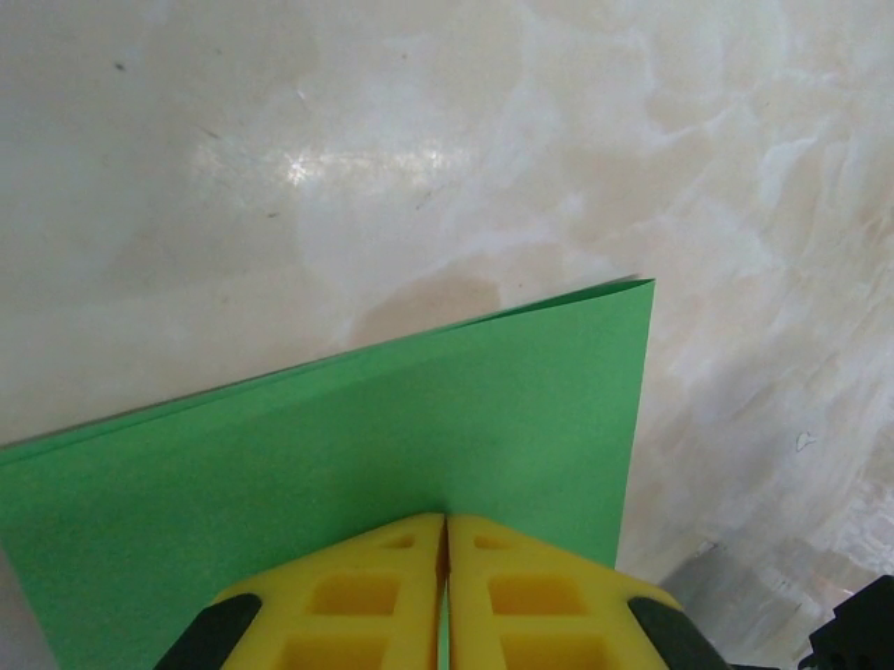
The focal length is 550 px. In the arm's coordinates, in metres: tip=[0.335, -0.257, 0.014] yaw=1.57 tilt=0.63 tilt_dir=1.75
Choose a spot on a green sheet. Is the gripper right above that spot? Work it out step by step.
Green sheet: pixel (497, 418)
Where the gripper would land: (442, 540)
Offset right in the image ≈ 0.010 m
Offset up in the image ≈ 0.021 m
Image right, in the arm's axes = (cos(yaw), sin(yaw)) = (cos(1.57), sin(1.57)) = (0.001, 1.000)
Image up, in the arm's axes = (-sin(yaw), cos(yaw)) = (-1.000, 0.001)
Move = offset right · image right + offset up · image up = 0.010 · (0.001, 1.000) + 0.021 · (-1.000, 0.001) = (-0.021, 0.010) m
Target = tip + move = (0.335, -0.257) + (-0.021, 0.010) = (0.314, -0.247) m
Length of the move = √((-0.021)² + 0.010²) = 0.023 m
Lined up (within 0.02 m)? 0.023 ≥ 0.02, so no
